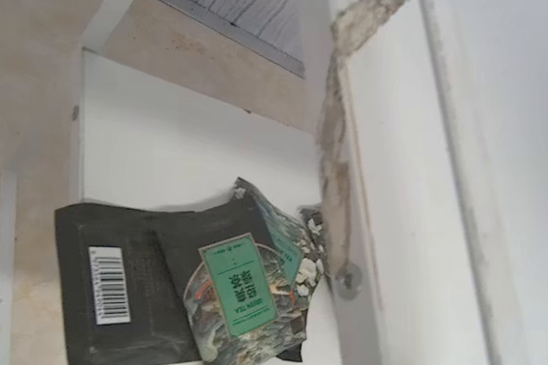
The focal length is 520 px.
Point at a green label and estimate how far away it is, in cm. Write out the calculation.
Location: (234, 262)
Edge pixels: (225, 242), (257, 327)
Apparent size = √((257 - 225)² + (327 - 242)²) = 91 px
Real size ≈ 4.8 cm
Depth = focal length · real size / apparent size = 520 · 4.8 / 91 = 27.4 cm
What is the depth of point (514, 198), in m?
0.16
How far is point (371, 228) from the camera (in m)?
0.11
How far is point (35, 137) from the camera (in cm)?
41.5
